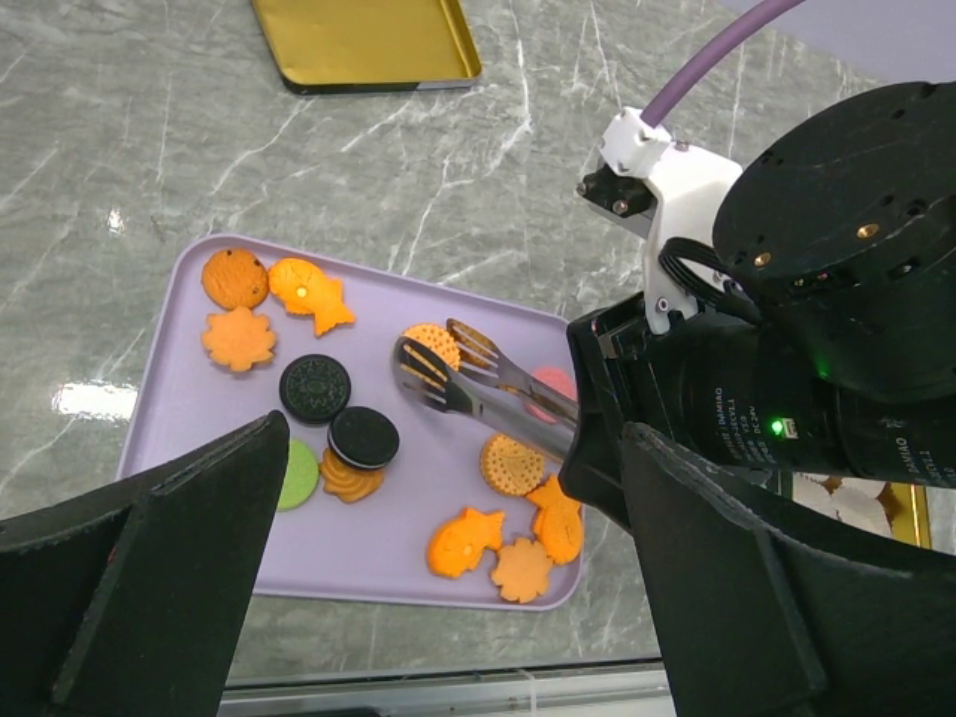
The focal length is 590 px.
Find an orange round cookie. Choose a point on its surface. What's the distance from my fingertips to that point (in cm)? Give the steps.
Where the fingertips would meet: pixel (452, 431), depth ≈ 14.9 cm
Orange round cookie: pixel (513, 466), depth ≈ 42.1 cm
Forward = object depth − fingertip depth = 42.1 − 14.9 = 27.2 cm
Right of the fingertips ≈ 3.3 cm
Down from the fingertips ≈ 5.7 cm
Straight-line distance = √(forward² + right² + down²) = √(27.2² + 3.3² + 5.7²) = 28.0 cm
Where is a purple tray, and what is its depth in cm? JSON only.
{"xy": [360, 551], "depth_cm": 37.6}
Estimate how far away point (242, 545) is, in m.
0.122
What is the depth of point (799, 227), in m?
0.126
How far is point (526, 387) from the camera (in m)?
0.347
